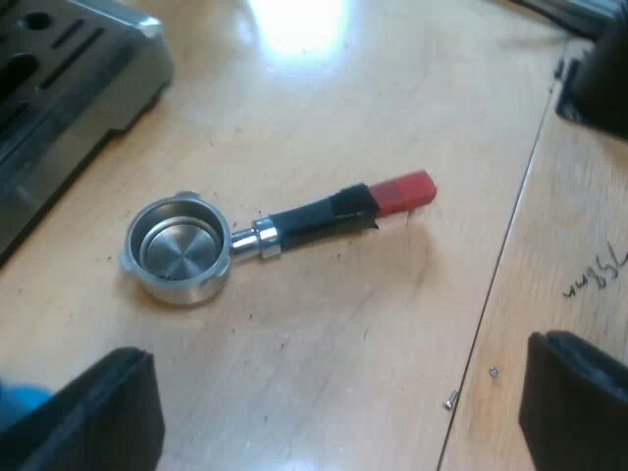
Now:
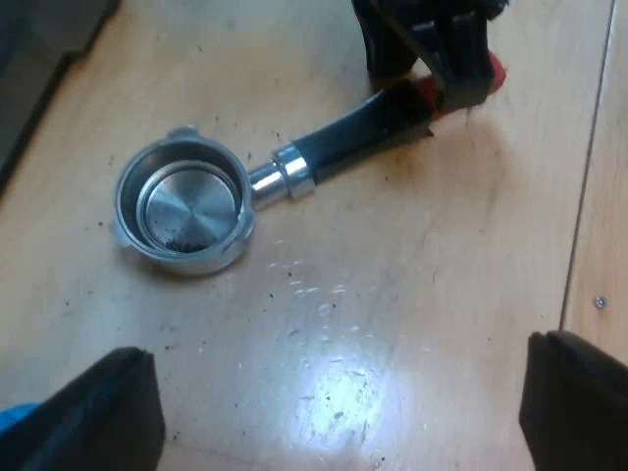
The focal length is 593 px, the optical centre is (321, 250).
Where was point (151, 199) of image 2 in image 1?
[153, 241]
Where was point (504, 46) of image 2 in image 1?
[443, 173]
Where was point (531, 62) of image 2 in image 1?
[462, 187]
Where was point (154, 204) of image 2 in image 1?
[155, 245]
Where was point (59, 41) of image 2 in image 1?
[105, 122]
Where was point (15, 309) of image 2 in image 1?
[29, 313]
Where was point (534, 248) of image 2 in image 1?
[447, 324]
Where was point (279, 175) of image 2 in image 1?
[254, 238]
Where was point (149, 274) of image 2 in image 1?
[140, 300]
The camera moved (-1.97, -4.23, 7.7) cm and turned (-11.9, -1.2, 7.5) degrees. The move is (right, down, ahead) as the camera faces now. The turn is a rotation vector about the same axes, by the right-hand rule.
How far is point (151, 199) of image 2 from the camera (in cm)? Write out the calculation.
Match in image 1: (153, 241)
Lens distortion: small
Without the rotation = (153, 241) rotated by (11.9, 1.2, -7.5) degrees = (155, 138)
Shift in y = 138 - 199 = -61 px
Pixels from centre = 138 - 250 = -112 px
Depth = (focal length * move down - pixels from centre * move ahead) / shift = (593 * (-4.23) - (-112) * 7.7) / (-61) = (-2508.39 - (-862.4)) / (-61) = -1645.99 / (-61) = 27.0 cm
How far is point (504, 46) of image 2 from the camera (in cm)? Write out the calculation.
Match in image 1: (443, 173)
Lens distortion: small
Without the rotation = (443, 173) rotated by (11.9, 1.2, -7.5) degrees = (443, 25)
Shift in x = 443 - 504 = -61 px
Pixels from centre = 443 - 321 = 122 px
Depth = (focal length * move right - pixels from centre * move ahead) / shift = (593 * (-1.97) - 122 * 7.7) / (-61) = (-1168.21 - 939.4) / (-61) = -2107.61 / (-61) = 34.6 cm
